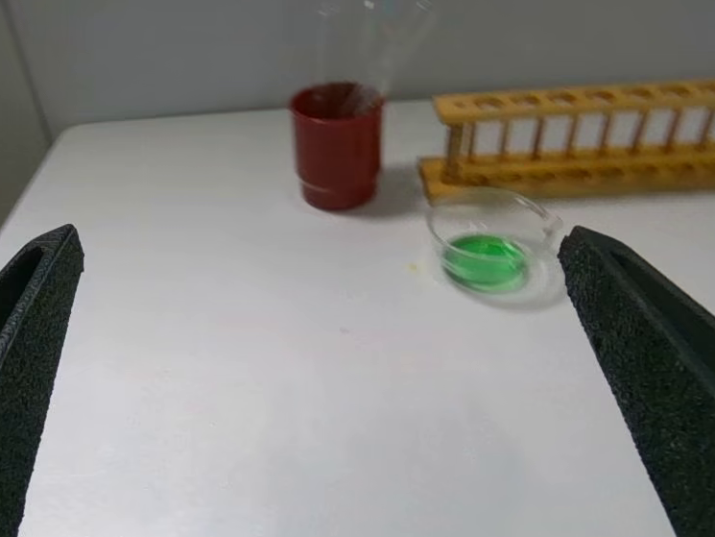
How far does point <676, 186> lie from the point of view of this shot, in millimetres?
Maybe 563 millimetres.
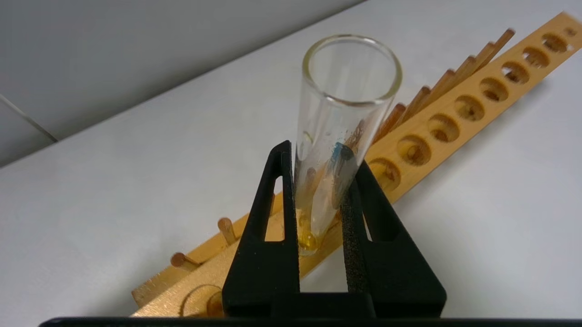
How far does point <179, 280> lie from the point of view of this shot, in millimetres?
Maybe 152 millimetres.
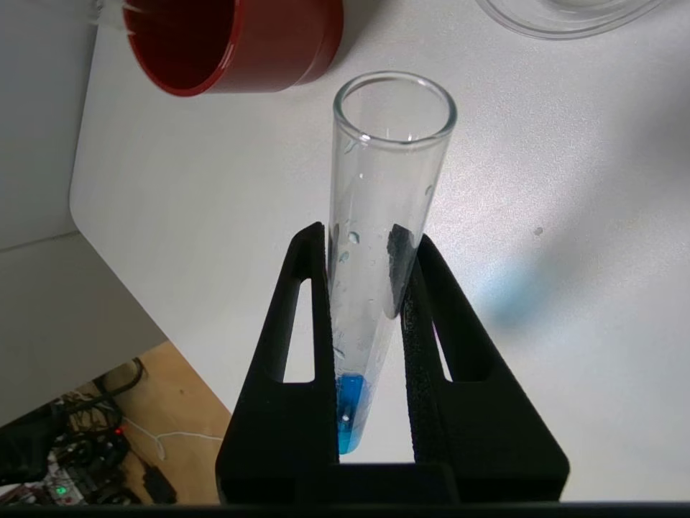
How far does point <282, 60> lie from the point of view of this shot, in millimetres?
Maybe 228 millimetres.
